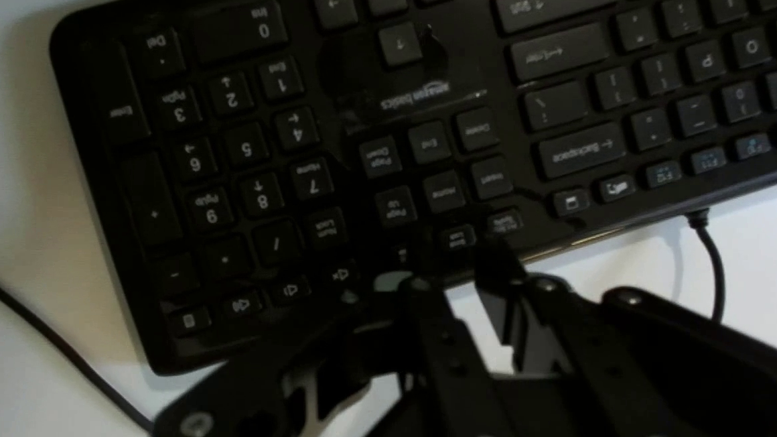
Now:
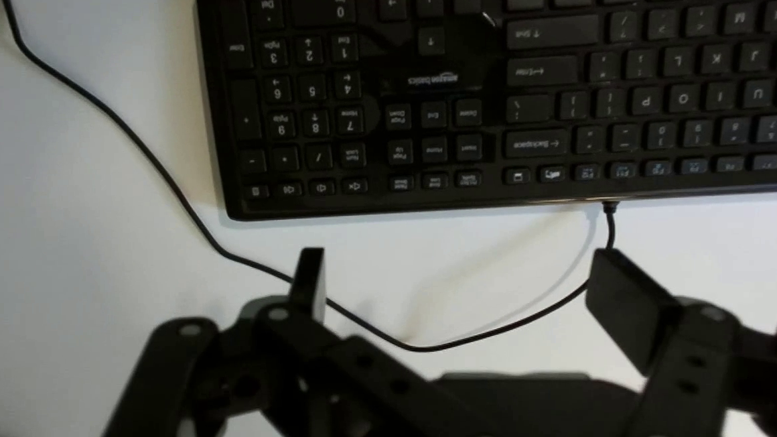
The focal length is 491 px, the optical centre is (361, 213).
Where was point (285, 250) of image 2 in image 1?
hidden
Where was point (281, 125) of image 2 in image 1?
[210, 208]
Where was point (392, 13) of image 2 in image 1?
[337, 17]
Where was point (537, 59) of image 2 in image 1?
[548, 37]
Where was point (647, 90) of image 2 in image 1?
[703, 47]
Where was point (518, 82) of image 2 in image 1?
[532, 73]
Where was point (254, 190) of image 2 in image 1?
[187, 319]
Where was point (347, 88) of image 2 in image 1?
[297, 134]
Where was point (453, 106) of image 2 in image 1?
[453, 125]
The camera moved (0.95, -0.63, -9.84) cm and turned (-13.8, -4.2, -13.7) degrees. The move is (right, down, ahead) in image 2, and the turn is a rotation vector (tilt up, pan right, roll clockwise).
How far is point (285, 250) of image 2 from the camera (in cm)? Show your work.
In image 1: hidden, so can't triangulate
Depth ≈ 32.1 cm
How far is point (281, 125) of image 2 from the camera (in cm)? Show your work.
In image 1: (210, 208)
Lens distortion: small
Without the rotation = (210, 208) rotated by (13.8, 4.2, 13.7) degrees = (263, 57)
Parallax in y = 57 - 125 = -68 px
Pixels from centre = 57 - 213 = -156 px
Depth = (focal length · move down - pixels from centre · move ahead) / parallax = (491 · (-0.63) - (-156) · (-9.84)) / (-68) = (-309.33 - 1535.04) / (-68) = -1844.37 / (-68) = 27.1 cm
